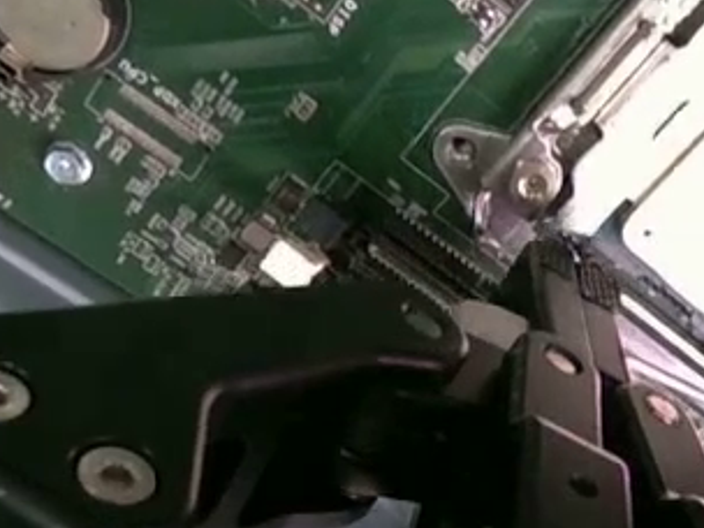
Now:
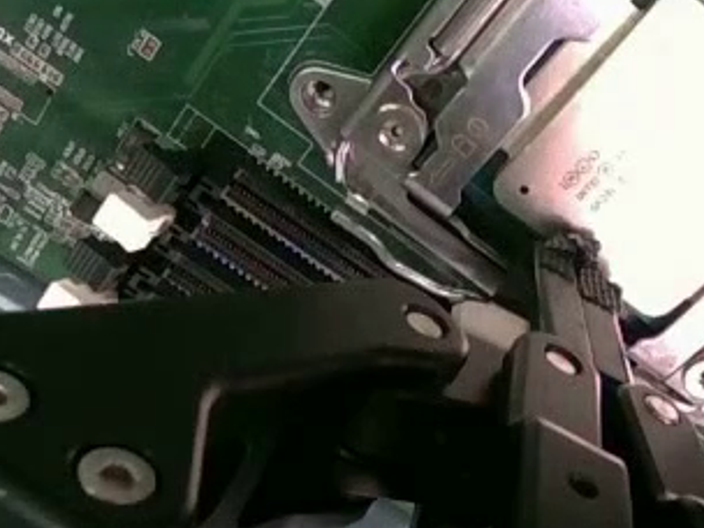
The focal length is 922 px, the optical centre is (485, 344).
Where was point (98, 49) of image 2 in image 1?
[257, 111]
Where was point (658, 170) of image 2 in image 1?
out of view
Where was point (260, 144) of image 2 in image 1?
[400, 195]
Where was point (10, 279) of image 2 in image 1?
hidden
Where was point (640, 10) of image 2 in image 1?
out of view
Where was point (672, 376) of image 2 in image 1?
out of view
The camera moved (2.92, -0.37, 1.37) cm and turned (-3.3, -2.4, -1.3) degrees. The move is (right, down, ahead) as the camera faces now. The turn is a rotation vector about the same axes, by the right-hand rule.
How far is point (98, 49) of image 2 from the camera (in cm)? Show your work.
Match in image 1: (257, 111)
Lens distortion: small
Without the rotation = (257, 111) rotated by (3.3, 2.4, 1.3) degrees = (300, 51)
Disparity in x = 300 − 98 = 202 px
Pixels from centre = 300 − 485 = -185 px
Depth = (focal length × move right − pixels from centre × move ahead) / disparity = (922 × 2.92 − (-185) × 1.37) / 202 = (2692.24 − (-253.45)) / 202 = 2945.69 / 202 = 14.6 cm
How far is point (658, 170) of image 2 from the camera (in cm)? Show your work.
Match in image 1: out of view, so can't triangulate
Estimated depth ≈ 14.1 cm
